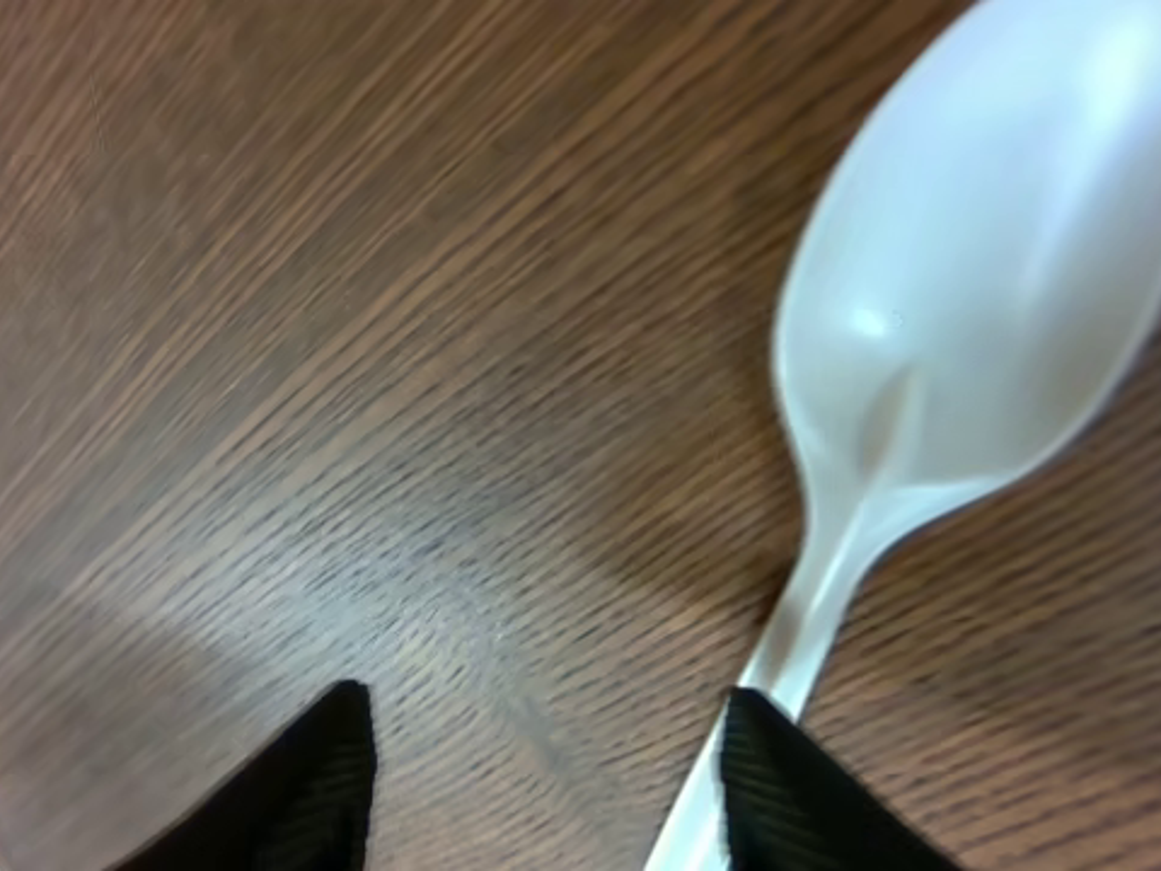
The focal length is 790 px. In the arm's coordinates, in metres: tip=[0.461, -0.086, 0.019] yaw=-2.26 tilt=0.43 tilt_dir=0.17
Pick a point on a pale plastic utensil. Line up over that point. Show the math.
Pale plastic utensil: at (997, 240)
Where the gripper would land: (610, 627)
Gap right in the image ≈ 0.048 m
Gap up in the image ≈ 0.058 m
Image right, in the arm's axes = (cos(yaw), sin(yaw)) = (cos(-2.26), sin(-2.26)) = (-0.636, -0.772)
Image up, in the arm's axes = (-sin(yaw), cos(yaw)) = (0.772, -0.636)
Move = gap right × image right + gap up × image up = 0.048 × (-0.636, -0.772) + 0.058 × (0.772, -0.636) = (0.014, -0.074) m
Goal = tip + move = (0.461, -0.086) + (0.014, -0.074) = (0.475, -0.160) m
Length of the move = √(0.014² + (-0.074)²) = 0.075 m
Already lined up (within 0.02 m)? 0.075 ≥ 0.02, so no
